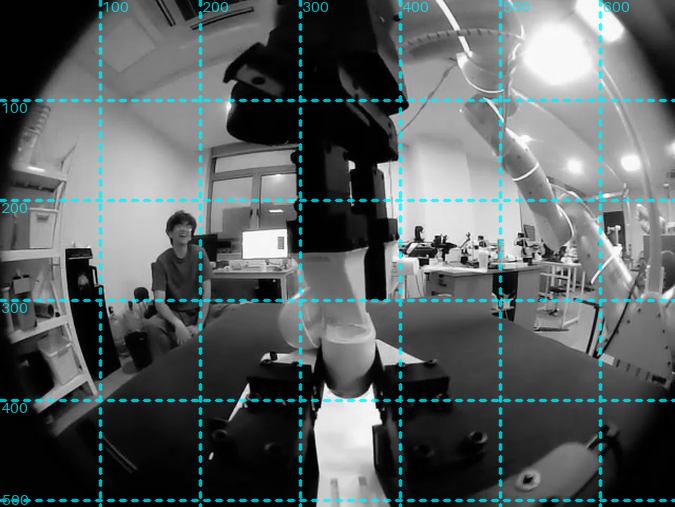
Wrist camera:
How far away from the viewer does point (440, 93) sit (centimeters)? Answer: 171.1 cm
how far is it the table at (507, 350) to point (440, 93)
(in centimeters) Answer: 248.1 cm
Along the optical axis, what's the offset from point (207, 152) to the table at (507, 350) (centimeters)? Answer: -238.5 cm
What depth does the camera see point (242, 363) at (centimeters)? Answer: 27.5 cm
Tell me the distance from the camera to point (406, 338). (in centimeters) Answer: 37.4 cm
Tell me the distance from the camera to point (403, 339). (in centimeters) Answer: 37.1 cm
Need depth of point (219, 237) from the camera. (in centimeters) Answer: 280.7 cm
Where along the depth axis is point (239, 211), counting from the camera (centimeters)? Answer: 282.8 cm
